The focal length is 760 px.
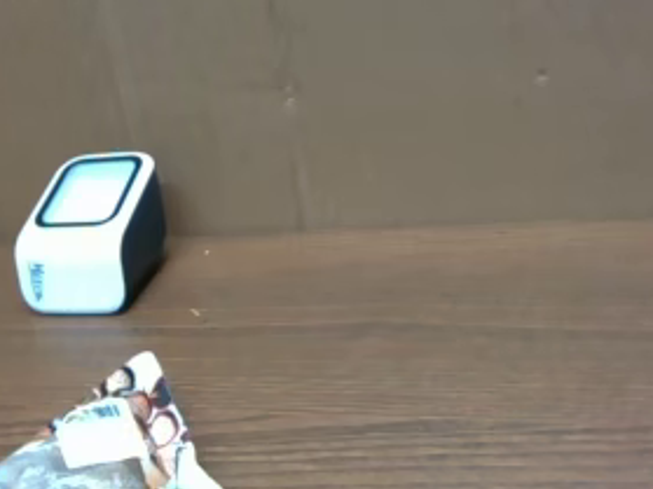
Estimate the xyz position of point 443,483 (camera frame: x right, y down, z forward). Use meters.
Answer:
(0.055, 0.113, 0.362)

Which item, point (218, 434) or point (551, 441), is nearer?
point (551, 441)

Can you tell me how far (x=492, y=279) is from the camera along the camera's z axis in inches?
21.21

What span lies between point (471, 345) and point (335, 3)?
0.276 m

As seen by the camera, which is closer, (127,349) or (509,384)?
(509,384)

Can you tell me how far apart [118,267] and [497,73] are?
0.312 m

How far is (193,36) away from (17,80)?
0.575 ft

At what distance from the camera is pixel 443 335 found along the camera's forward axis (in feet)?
1.571

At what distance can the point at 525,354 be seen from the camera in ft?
1.479

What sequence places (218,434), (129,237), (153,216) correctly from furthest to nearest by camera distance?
(153,216) → (129,237) → (218,434)

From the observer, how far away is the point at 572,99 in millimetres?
571

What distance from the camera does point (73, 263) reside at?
54.3 centimetres

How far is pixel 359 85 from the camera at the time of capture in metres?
0.598

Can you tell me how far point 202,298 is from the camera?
22.18 inches

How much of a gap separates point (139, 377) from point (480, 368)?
193 millimetres

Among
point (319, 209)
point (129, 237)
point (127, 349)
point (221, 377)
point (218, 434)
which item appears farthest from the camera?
point (319, 209)

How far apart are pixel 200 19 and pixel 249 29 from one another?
4.1 centimetres

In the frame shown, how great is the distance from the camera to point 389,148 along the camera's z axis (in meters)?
0.614

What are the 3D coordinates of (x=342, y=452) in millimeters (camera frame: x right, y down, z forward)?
(8, 107, 389)

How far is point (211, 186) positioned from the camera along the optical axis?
2.166ft

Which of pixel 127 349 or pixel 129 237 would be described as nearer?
pixel 127 349

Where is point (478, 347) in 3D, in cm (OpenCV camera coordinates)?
(9.0, 6.2, 46.4)

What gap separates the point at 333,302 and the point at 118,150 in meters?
0.263
